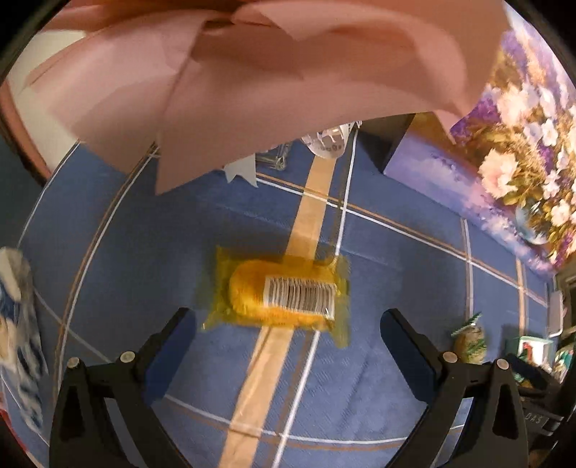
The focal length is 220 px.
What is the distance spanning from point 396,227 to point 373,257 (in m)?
0.053

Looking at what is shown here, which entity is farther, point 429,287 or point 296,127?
point 429,287

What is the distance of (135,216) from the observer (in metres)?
0.185

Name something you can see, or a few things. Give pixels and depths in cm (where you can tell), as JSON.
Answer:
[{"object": "yellow wrapped snack", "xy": [279, 293], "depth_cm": 13.5}, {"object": "green-edged cookie packet", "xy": [470, 338]}]

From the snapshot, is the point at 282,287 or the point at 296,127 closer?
the point at 296,127

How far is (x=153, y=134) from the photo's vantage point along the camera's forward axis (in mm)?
105

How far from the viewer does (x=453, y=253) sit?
0.743 ft

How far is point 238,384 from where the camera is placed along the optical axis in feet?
0.481

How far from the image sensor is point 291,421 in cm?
13.9

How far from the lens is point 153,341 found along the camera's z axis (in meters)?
0.072

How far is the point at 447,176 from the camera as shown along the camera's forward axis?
21.9cm

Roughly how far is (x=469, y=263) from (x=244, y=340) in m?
0.295

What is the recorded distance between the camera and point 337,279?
0.498ft

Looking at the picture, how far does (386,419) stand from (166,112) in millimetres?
297

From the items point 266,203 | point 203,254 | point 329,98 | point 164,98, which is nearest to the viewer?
point 329,98

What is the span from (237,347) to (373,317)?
12.0 centimetres

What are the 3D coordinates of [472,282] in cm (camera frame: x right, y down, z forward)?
(24.8, 4.7, 21.5)

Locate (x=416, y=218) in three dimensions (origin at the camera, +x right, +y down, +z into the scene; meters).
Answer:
(0.158, -0.035, 0.236)
